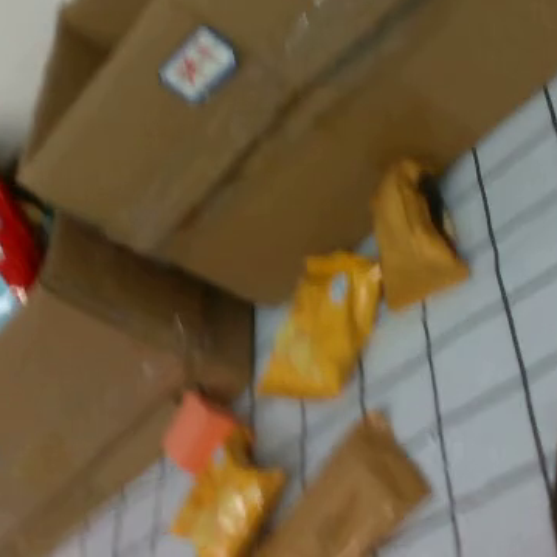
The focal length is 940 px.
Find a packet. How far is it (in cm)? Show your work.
Position in the image: (325, 332)
Opposite edges: (298, 398), (355, 257)
Apparent size = √((355 - 298)² + (398 - 257)²) = 152 px
Physical size ≈ 8.4 cm
Distance from the camera = focal length × physical size / apparent size = 940 × 8.4 / 152 = 51.9 cm
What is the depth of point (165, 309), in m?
0.577
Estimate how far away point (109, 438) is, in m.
0.617
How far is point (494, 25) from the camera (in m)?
0.461
